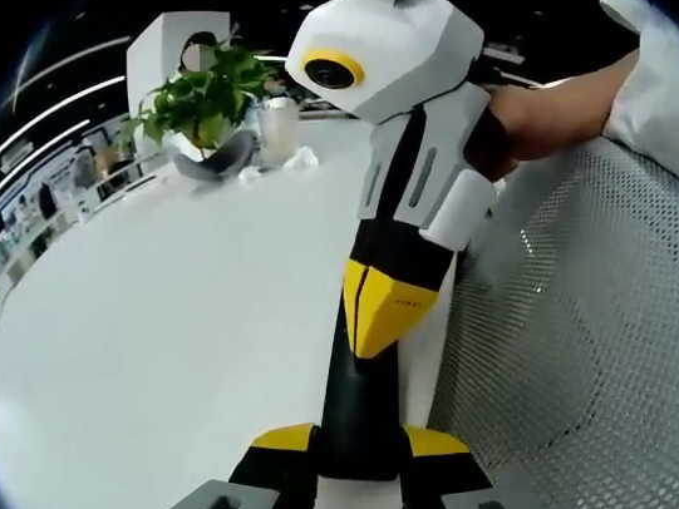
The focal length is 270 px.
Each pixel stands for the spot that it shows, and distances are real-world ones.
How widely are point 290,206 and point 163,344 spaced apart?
0.23 metres

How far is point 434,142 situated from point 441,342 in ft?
0.40

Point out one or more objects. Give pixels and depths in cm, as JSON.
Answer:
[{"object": "remote control", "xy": [359, 404], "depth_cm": 10.3}]

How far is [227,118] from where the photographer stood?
0.48 metres

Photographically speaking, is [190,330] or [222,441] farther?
[190,330]

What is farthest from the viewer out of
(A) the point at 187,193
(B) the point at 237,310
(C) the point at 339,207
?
(A) the point at 187,193

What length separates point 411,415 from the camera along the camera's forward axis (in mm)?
112

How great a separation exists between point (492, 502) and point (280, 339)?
156 mm

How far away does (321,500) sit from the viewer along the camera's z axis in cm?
8.4

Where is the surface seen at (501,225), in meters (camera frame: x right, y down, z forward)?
(0.129, -0.028, 0.186)

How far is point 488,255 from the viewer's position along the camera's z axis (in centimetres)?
19.0

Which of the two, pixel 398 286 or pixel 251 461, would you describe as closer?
pixel 251 461

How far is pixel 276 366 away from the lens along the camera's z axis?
15.2cm

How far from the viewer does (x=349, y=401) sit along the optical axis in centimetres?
10.5

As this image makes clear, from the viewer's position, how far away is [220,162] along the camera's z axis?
0.52m

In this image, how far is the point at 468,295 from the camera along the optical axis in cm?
19.1

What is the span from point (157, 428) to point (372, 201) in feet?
0.63

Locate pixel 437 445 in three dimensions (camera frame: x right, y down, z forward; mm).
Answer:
(34, 68, 72)
